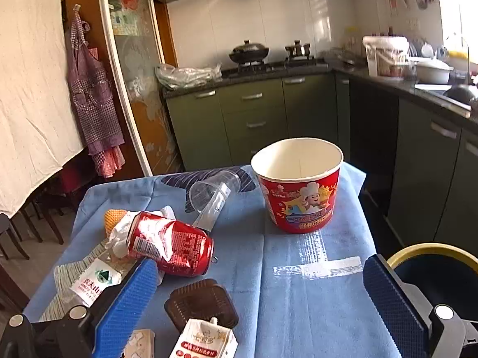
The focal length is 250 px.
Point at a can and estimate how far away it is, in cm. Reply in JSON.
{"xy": [171, 243], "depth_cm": 31.1}
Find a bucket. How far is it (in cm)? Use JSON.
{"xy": [298, 186], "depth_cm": 32.6}
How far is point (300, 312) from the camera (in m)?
0.266
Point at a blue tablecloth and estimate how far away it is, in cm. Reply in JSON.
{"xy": [325, 330], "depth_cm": 24.0}
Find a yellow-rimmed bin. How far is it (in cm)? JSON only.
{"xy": [448, 280], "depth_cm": 33.7}
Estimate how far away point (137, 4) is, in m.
1.271
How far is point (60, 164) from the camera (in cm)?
98.8
